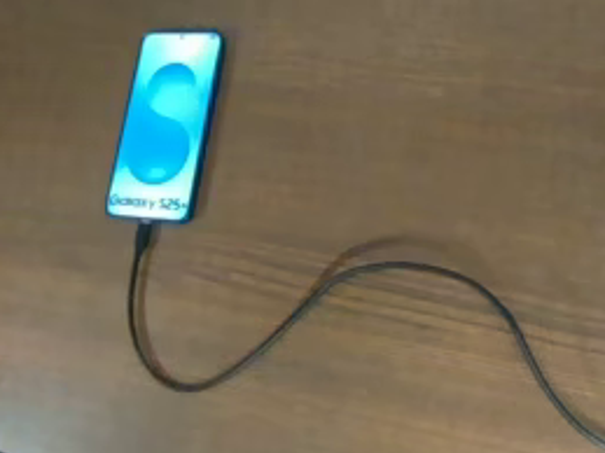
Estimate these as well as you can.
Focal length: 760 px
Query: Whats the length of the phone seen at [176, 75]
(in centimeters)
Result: Somewhere around 15.4 centimeters.
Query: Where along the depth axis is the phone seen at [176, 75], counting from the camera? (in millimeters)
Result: Roughly 616 millimeters from the viewpoint.
